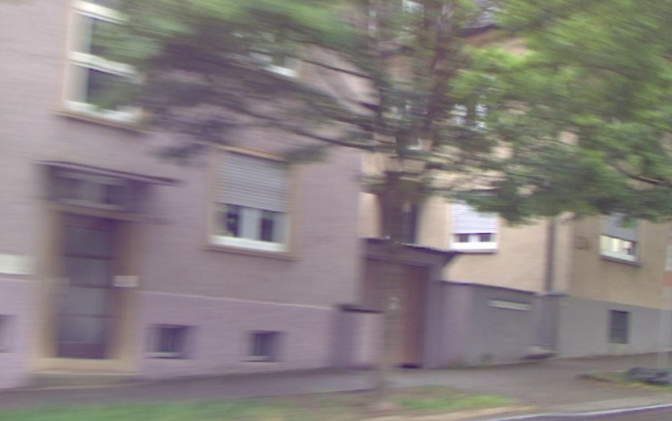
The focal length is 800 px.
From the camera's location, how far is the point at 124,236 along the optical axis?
12227mm

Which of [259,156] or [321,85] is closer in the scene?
[321,85]

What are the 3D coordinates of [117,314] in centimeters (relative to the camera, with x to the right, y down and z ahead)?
(-339, 154, 1207)

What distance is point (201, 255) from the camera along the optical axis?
43.4ft

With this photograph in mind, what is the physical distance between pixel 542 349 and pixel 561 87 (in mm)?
7353

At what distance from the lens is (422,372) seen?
47.9ft

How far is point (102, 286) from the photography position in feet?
42.0

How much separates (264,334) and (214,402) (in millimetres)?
4853

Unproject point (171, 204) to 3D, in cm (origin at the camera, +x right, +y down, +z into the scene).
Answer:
(-268, -10, 1283)

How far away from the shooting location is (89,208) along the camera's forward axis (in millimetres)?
11749

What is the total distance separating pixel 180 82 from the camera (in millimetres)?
8906

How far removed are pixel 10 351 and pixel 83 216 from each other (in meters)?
2.29

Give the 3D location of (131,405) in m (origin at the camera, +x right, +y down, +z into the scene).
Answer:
(-2.33, 2.14, 8.89)

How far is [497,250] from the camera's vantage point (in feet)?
68.0

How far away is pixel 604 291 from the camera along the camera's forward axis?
21.0 meters

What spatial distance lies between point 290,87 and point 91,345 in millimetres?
5338

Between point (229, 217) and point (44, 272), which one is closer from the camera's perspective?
point (44, 272)

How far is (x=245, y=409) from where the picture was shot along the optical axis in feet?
30.9

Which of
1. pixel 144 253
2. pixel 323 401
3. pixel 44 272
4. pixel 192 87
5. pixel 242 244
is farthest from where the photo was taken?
pixel 242 244

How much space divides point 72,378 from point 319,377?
3.96 m

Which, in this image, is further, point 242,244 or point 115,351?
point 242,244

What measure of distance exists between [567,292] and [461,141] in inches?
285

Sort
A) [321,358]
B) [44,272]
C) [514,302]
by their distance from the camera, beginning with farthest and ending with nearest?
[514,302], [321,358], [44,272]
